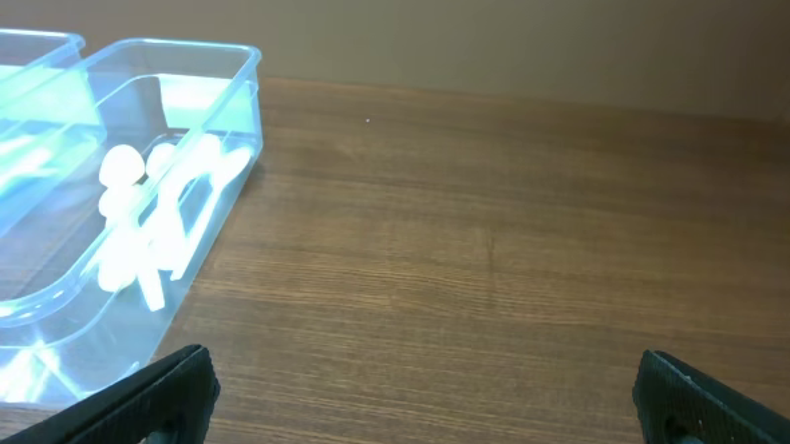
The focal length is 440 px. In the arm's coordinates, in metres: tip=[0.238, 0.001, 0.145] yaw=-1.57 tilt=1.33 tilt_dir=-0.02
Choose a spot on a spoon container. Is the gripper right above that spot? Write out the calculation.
Spoon container: pixel (229, 118)
Where the gripper would land: below the picture
Offset right in the picture: about -0.150 m
Offset up in the picture: about 0.259 m
Picture right, in the arm's axes = (cos(yaw), sin(yaw)) = (cos(-1.57), sin(-1.57)) = (0.001, -1.000)
Picture up, in the arm's axes = (-sin(yaw), cos(yaw)) = (1.000, 0.001)
Move = offset right * picture right + offset up * picture up = -0.150 * (0.001, -1.000) + 0.259 * (1.000, 0.001) = (0.259, 0.150) m
Goal = tip + move = (0.238, 0.001) + (0.259, 0.150) = (0.497, 0.151) m
Distance to move = sqrt(0.259^2 + 0.150^2) = 0.299 m
Lined up (within 0.02 m)? 0.299 >= 0.02, so no
